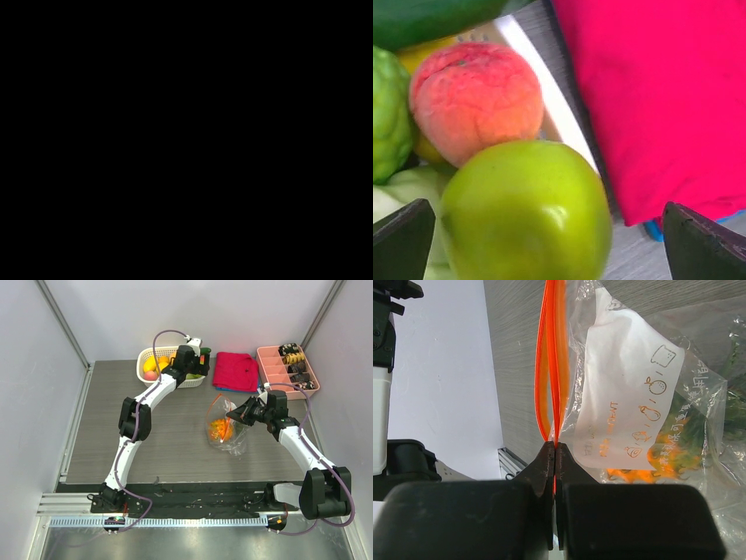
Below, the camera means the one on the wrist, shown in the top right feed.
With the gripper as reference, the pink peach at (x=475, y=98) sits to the left.
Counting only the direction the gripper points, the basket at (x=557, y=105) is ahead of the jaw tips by 3 in.
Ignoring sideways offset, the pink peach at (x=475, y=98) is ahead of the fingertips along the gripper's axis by 2 in.
